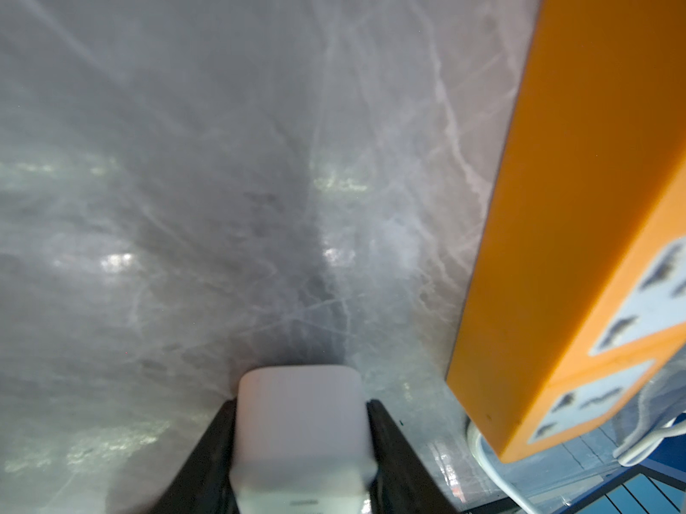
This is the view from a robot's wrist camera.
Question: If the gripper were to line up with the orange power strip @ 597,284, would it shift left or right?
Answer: right

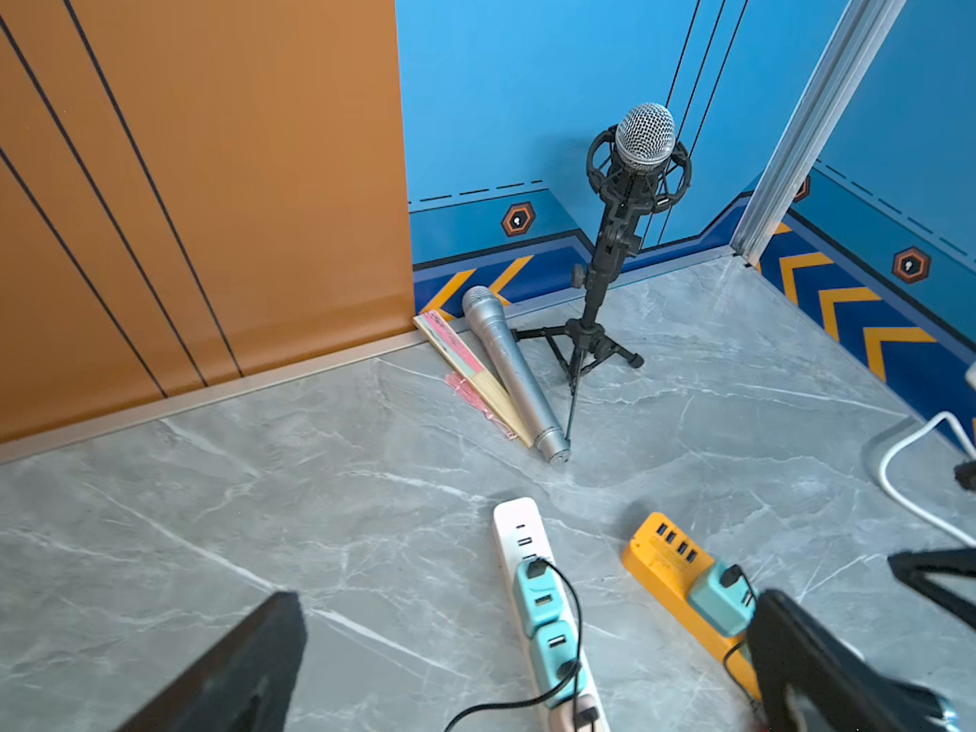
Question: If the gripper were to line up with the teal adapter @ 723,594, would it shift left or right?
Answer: right

